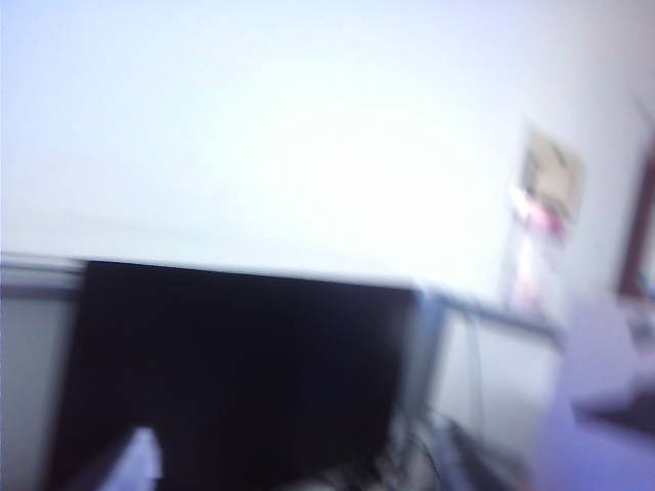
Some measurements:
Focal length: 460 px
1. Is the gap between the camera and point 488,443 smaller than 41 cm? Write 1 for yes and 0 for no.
0
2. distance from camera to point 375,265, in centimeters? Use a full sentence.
Point 375,265 has a depth from the camera of 90.3 cm.
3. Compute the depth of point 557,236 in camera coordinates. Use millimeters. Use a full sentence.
Point 557,236 sits 1493 mm from the camera.
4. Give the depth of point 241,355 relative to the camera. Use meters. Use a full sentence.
Point 241,355 is at a depth of 0.586 m.
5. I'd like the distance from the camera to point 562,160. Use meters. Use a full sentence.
The estimated depth of point 562,160 from the camera is 1.434 m.
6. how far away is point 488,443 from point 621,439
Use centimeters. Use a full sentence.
A straight line from point 621,439 to point 488,443 would be 29.7 cm long.
